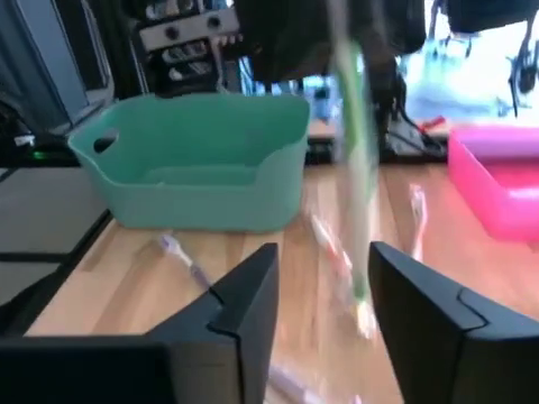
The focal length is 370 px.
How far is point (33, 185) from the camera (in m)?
2.273
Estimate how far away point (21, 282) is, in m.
1.571
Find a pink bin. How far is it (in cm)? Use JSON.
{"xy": [527, 172], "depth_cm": 53.9}
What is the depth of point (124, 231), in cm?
45.9
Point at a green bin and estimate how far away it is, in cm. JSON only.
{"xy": [198, 170], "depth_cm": 57.0}
